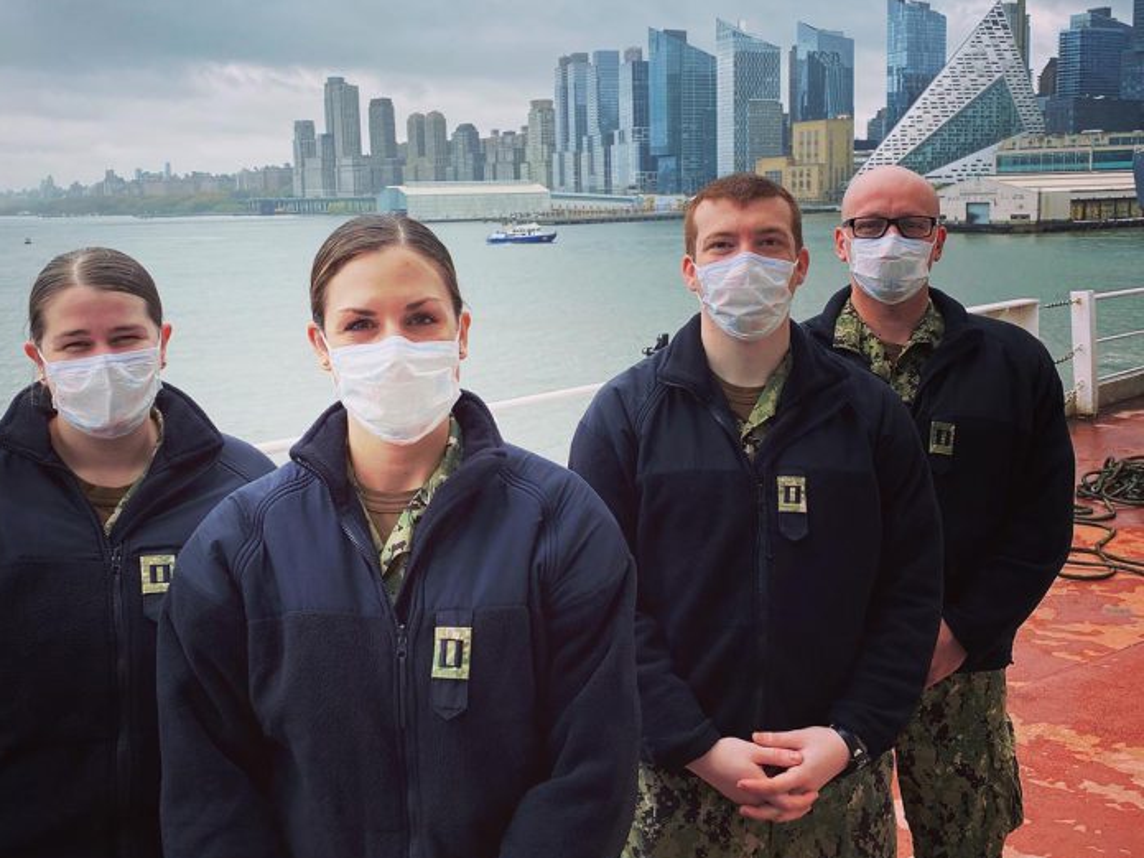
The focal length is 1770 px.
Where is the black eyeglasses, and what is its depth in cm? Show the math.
Pixel: (902, 224)
Opposite edges: (845, 226), (937, 224)
Size in pixels = sqrt((937 - 845)**2 + (226 - 224)**2) = 92 px
Real size ~ 14.3 cm
Depth = focal length * real size / size in pixels = 1770 * 14.3 / 92 = 275.1 cm
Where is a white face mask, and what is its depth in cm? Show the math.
Pixel: (397, 384)
Opposite edges: (334, 379), (458, 391)
Size in pixels = sqrt((458 - 334)**2 + (391 - 379)**2) = 125 px
Real size ~ 13.9 cm
Depth = focal length * real size / size in pixels = 1770 * 13.9 / 125 = 196.8 cm
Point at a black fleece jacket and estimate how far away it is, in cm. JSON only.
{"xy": [397, 740], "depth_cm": 188.9}
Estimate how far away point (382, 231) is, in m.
2.002
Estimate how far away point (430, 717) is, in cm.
187.9
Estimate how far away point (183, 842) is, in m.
1.902
